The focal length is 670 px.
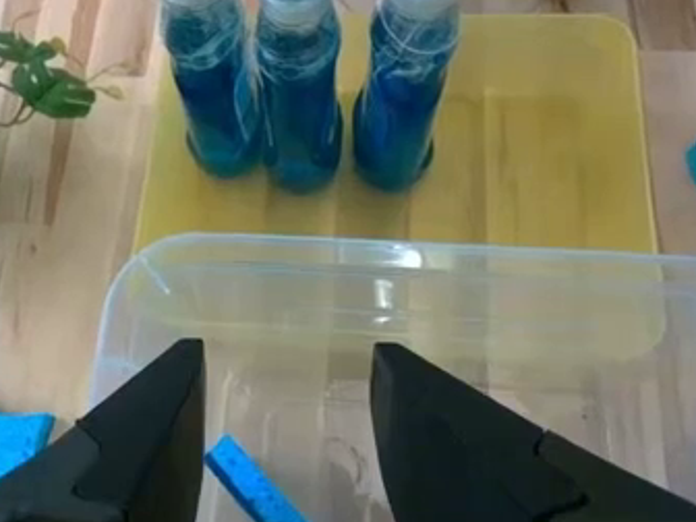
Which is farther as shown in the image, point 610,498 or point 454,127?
point 454,127

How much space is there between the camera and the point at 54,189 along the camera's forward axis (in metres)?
0.411

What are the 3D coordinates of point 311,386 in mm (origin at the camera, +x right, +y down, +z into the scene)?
(-22, 70, 378)

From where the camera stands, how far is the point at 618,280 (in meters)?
0.272

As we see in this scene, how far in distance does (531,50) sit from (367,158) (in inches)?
4.68

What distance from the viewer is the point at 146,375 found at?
87 millimetres

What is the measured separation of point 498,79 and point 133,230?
24.8cm

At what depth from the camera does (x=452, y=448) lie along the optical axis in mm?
79

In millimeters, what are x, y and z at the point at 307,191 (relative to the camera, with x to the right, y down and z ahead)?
(-26, -43, 413)

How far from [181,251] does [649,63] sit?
0.342m

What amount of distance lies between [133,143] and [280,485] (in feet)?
0.762

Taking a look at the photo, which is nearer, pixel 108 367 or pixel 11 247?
pixel 108 367

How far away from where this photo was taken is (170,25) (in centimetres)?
30.2

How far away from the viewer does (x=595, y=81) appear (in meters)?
0.424

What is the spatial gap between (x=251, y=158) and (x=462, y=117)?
0.447ft

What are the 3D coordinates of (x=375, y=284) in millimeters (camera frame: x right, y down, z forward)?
(10, 10, 287)

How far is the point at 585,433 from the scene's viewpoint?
0.377 m

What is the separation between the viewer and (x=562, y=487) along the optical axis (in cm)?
6.6

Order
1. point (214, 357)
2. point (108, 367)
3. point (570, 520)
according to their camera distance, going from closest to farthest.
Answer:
1. point (570, 520)
2. point (108, 367)
3. point (214, 357)

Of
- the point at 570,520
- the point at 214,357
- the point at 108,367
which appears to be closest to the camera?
the point at 570,520

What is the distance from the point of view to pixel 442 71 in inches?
12.70

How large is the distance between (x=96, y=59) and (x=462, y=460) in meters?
0.443

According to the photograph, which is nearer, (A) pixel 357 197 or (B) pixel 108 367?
(B) pixel 108 367
